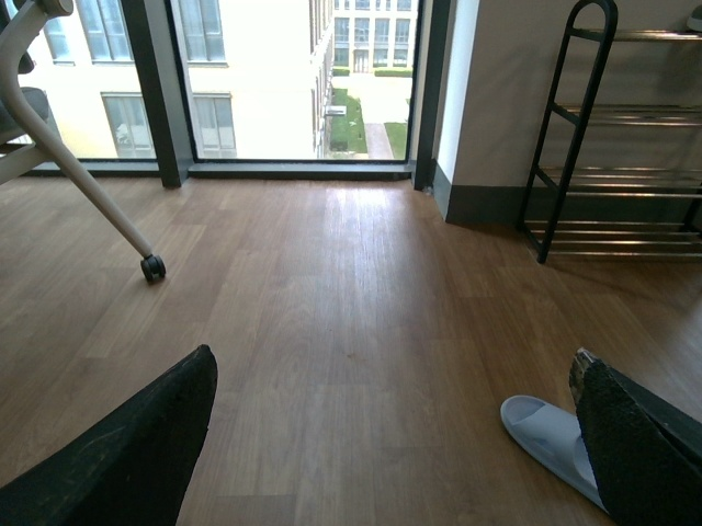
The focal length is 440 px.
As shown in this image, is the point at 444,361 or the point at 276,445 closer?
the point at 276,445

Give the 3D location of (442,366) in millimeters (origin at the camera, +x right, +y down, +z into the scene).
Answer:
(159, 169, 759)

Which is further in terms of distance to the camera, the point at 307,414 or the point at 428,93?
the point at 428,93

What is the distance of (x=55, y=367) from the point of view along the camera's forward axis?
0.748 meters

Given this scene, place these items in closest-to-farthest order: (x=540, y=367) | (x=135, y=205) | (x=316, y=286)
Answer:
1. (x=540, y=367)
2. (x=316, y=286)
3. (x=135, y=205)

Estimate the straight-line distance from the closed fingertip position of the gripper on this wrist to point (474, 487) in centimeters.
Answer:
56.9

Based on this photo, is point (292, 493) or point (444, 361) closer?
point (292, 493)

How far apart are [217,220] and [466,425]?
87.1 centimetres

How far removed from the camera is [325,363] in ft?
2.504

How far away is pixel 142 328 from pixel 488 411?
0.642m

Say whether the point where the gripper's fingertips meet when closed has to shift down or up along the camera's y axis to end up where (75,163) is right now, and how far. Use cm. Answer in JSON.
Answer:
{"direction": "up", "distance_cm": 21.3}

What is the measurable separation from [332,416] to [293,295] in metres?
0.326

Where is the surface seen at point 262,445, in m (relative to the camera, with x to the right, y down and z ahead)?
(-0.126, 0.253, 0.625)

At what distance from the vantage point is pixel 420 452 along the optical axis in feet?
2.033

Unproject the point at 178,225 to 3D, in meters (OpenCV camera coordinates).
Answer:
(-0.472, -0.120, 1.197)

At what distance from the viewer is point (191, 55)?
1.507 metres

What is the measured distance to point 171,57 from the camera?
139.7 cm

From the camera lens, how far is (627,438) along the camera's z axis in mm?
79

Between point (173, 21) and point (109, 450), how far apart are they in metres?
1.634

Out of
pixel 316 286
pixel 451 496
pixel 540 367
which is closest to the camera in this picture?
pixel 451 496

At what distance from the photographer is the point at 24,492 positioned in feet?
0.191

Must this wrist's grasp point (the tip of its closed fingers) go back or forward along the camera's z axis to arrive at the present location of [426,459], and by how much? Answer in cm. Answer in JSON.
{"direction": "forward", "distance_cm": 50.8}

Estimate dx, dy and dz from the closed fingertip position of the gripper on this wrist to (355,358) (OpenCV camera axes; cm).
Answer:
(0.0, 13.7, 67.3)

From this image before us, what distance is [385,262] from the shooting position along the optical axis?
1.044 m

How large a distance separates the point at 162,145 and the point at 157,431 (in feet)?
5.069

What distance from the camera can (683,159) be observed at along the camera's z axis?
1117 millimetres
